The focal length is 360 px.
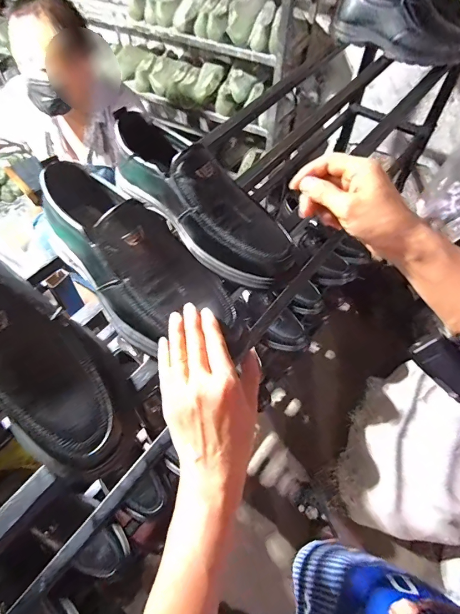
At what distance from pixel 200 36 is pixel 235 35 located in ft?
0.395

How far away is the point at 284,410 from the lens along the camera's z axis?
1.350 metres

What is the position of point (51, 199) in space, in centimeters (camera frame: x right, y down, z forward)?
(-19.1, -11.4, 38.7)

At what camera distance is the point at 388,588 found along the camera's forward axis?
1.397ft

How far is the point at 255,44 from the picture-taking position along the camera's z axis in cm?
112.1

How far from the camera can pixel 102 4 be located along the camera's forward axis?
1.471 m

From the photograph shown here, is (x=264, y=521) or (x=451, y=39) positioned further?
(x=264, y=521)

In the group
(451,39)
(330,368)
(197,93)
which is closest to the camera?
(451,39)

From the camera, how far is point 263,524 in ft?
3.737

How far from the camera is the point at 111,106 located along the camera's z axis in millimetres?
1062

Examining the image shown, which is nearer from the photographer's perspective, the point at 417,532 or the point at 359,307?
the point at 417,532

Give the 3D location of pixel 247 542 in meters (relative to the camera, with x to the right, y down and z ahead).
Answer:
(0.055, 0.736, 1.124)

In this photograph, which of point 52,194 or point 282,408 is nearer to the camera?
point 52,194

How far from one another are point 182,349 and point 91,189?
22.4 cm

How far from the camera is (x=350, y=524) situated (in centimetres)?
115.1

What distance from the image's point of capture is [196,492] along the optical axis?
26.8 centimetres

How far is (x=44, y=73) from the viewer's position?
35.05 inches

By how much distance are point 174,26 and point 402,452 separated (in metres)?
1.468

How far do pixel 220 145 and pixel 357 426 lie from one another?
1.176 meters

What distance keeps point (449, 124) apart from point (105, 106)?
1011 mm

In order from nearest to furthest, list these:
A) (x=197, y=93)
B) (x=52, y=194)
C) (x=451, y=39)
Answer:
1. (x=52, y=194)
2. (x=451, y=39)
3. (x=197, y=93)

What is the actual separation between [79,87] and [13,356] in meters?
0.919

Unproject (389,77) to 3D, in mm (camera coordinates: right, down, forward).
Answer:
(465, -668, 1102)
